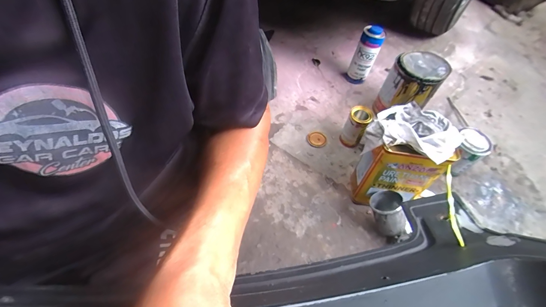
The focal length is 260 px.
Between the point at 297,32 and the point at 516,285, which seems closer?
the point at 516,285

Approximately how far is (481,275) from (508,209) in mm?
771

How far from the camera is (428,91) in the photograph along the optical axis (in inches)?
31.26

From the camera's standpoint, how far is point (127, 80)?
0.611 ft

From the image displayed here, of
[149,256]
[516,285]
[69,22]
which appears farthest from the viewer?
[149,256]

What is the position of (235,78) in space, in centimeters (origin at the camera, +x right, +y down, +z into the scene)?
(-3.7, -7.4, 25.8)

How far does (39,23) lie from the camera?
0.468ft

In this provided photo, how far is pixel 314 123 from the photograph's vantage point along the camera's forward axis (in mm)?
937

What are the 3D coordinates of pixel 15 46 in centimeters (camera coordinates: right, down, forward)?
(-13.9, -5.8, 14.0)

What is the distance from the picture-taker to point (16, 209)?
209mm

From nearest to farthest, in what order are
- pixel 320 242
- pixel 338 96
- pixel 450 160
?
pixel 450 160, pixel 320 242, pixel 338 96

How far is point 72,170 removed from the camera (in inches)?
8.05

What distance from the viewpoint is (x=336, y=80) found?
1.082 meters

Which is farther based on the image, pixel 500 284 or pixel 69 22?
pixel 500 284

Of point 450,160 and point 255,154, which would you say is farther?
point 450,160

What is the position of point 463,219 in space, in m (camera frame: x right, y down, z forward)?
(0.225, 0.077, 0.306)

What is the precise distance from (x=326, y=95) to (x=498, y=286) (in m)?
0.885

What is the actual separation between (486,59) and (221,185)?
5.225ft

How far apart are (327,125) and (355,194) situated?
0.279 m

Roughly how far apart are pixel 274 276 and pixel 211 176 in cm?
12.3

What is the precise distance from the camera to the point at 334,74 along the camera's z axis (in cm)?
111.5

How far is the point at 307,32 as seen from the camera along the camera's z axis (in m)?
1.323
